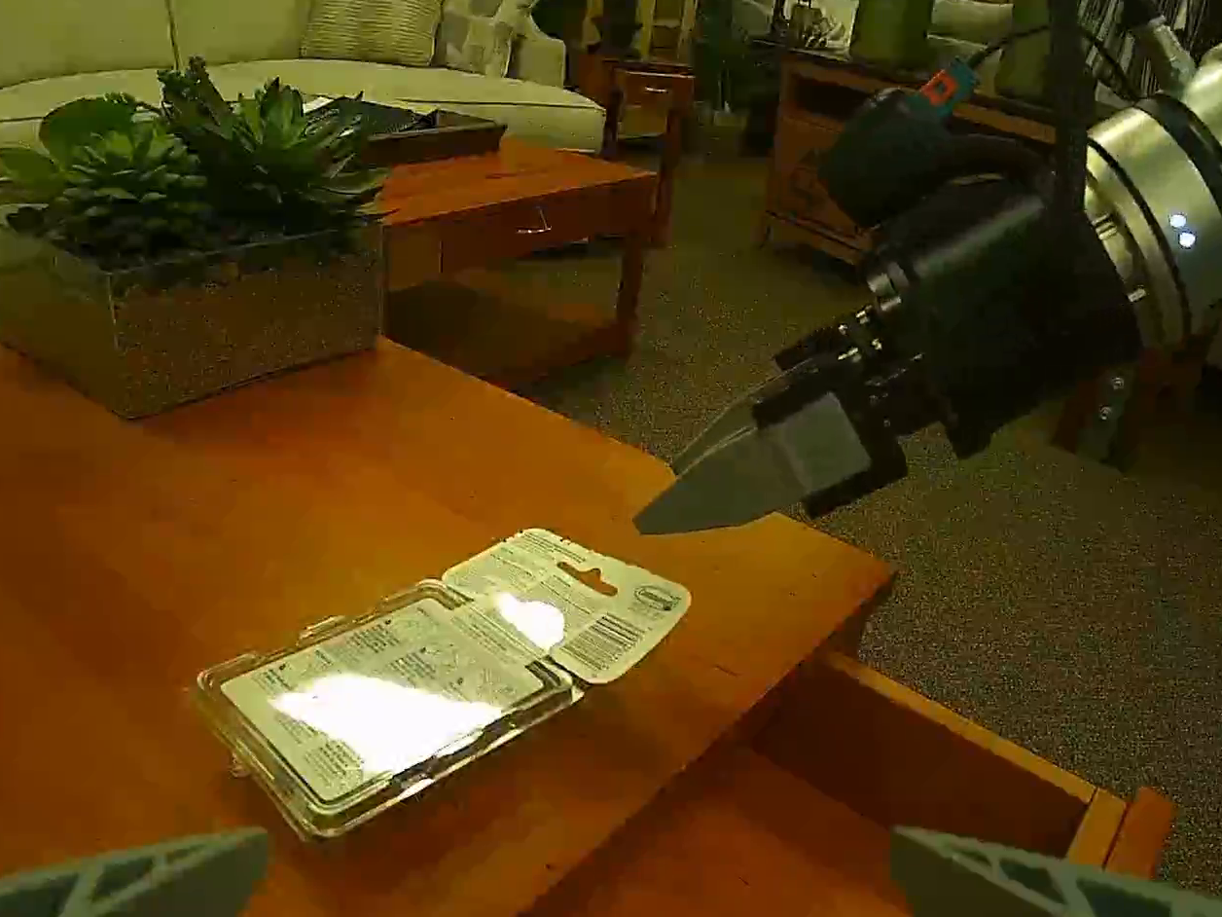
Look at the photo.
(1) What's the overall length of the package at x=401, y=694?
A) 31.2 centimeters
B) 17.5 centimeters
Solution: B
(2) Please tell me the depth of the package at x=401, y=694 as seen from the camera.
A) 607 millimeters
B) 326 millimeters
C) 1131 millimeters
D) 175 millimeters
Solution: B
